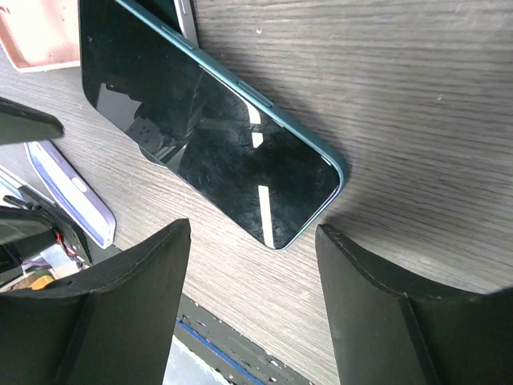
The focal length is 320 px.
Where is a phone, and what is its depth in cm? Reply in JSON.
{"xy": [250, 158], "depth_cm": 14.2}
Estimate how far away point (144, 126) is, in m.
0.17
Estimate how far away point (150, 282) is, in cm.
9.6
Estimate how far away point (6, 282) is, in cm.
42.2
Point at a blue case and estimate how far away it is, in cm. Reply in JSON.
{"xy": [209, 64], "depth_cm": 12.7}
